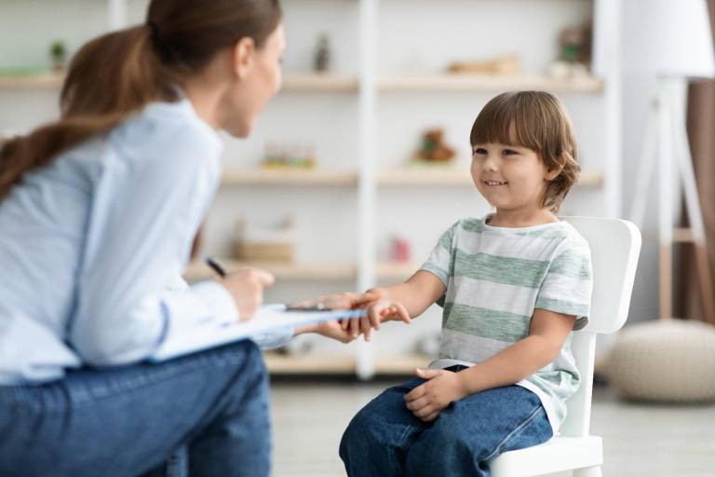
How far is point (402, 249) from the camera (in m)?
8.001
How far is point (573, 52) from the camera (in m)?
7.921
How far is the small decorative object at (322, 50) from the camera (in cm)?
793.5
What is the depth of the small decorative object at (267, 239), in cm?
789.2
